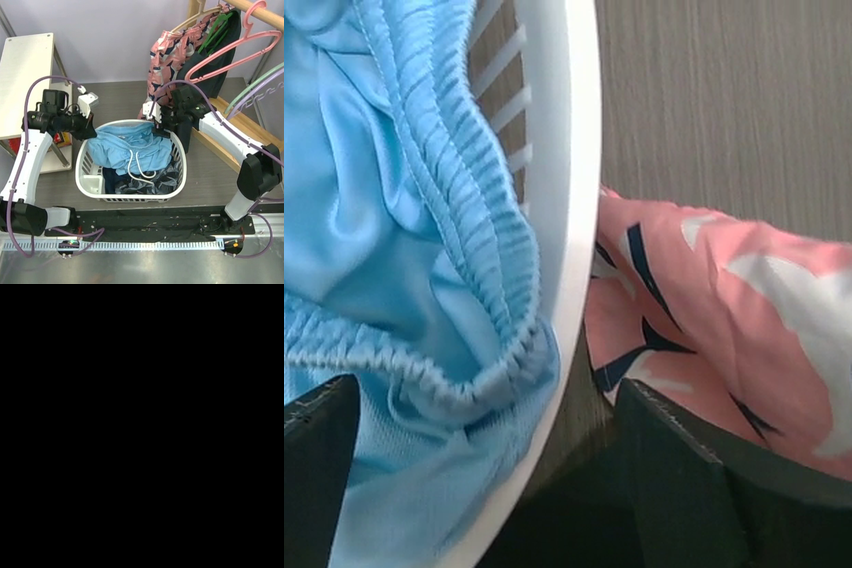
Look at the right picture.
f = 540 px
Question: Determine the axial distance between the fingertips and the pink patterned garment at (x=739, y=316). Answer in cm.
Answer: Roughly 4.4 centimetres.

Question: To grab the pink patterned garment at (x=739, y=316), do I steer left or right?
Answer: Right.

